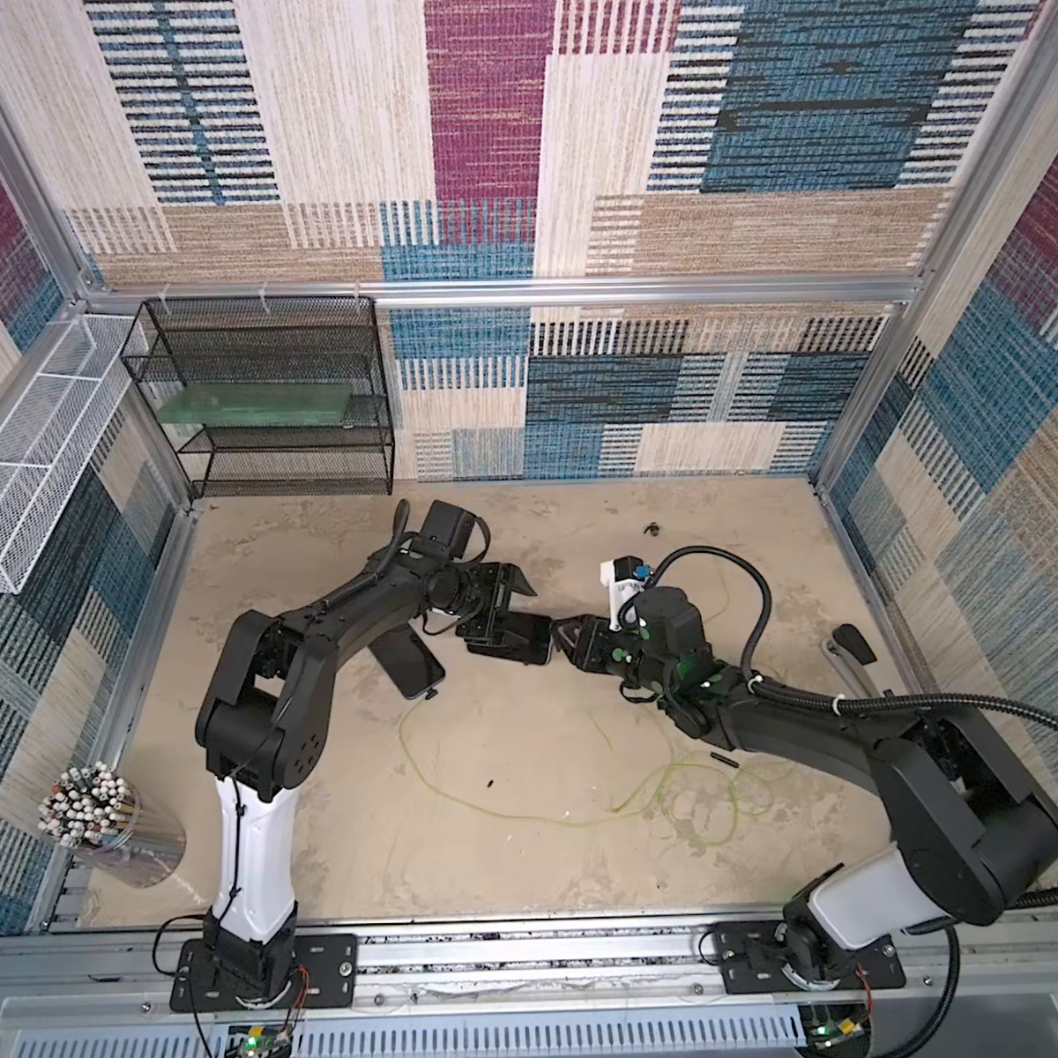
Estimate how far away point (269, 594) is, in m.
1.090
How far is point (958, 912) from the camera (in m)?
0.464
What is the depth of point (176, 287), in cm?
94.9
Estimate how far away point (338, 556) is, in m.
1.144
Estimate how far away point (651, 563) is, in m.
0.819
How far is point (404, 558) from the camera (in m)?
0.741
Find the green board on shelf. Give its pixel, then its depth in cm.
(189, 406), 104.1 cm
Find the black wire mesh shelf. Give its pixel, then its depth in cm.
(271, 392), 109.3 cm
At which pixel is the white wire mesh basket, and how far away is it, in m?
(54, 419), 0.842 m
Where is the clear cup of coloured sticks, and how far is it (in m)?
(93, 810), 0.684 m
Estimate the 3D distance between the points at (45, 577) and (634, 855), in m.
0.836
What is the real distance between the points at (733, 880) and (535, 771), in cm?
27.0
